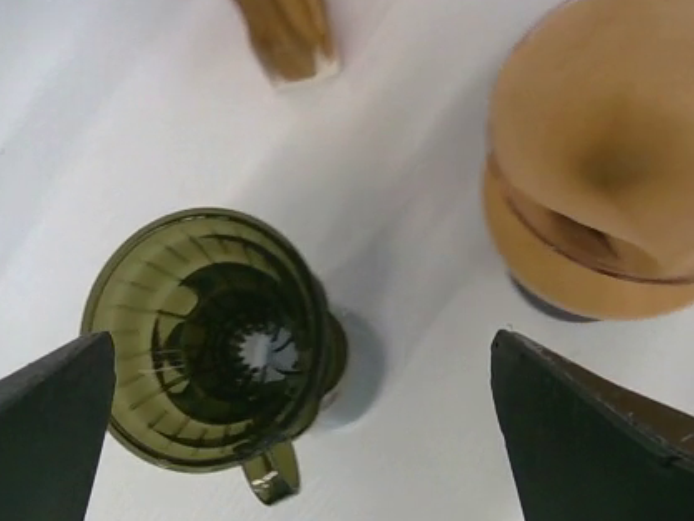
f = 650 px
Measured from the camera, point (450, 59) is 485 mm away.
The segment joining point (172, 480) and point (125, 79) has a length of 330 mm.
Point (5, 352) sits 510 mm from the camera.
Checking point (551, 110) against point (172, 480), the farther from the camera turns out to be point (172, 480).
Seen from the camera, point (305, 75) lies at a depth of 500 mm.
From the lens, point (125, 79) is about 544 mm away.
